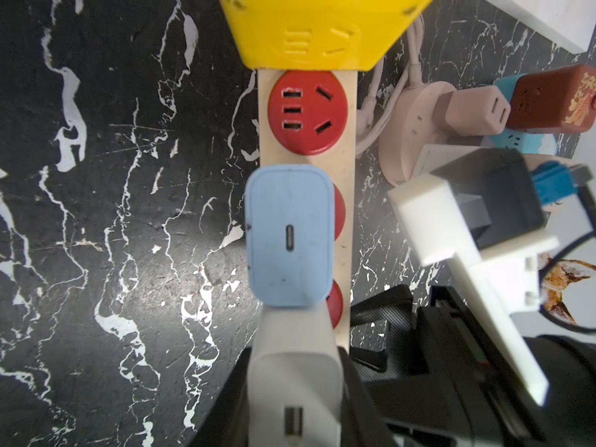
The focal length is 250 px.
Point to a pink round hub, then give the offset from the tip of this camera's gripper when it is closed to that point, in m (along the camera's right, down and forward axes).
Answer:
(411, 127), offset (0.103, -0.131, 0.130)

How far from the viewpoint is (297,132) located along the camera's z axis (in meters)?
0.10

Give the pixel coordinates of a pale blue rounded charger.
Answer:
[288, 236]

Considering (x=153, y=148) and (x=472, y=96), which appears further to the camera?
(x=472, y=96)

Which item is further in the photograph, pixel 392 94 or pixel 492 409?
pixel 392 94

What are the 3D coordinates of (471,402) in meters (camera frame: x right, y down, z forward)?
(0.066, 0.063, 0.096)

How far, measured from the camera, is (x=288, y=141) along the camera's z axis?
10.5 centimetres

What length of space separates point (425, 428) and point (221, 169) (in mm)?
177

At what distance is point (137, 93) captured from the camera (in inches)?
5.94

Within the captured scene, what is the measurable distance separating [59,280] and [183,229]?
0.254 feet

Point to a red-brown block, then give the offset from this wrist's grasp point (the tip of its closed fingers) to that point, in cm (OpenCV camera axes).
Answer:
(554,100), offset (26.9, -16.9, 16.6)

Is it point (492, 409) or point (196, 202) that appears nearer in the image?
point (492, 409)

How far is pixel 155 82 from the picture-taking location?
0.15 m

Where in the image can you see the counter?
(62, 270)

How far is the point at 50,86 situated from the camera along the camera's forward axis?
0.13 meters

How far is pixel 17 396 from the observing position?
162mm

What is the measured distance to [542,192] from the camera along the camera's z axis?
93 millimetres

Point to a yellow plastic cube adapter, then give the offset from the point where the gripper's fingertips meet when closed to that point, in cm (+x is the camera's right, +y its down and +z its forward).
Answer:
(316, 34), offset (0.7, -10.2, -2.2)

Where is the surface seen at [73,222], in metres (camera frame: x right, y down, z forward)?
(-0.138, 0.000, 0.152)

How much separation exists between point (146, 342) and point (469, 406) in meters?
0.21

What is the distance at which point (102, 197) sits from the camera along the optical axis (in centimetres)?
15.6

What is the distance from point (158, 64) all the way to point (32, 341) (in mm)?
183

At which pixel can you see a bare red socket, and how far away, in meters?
(307,112), 0.103 meters
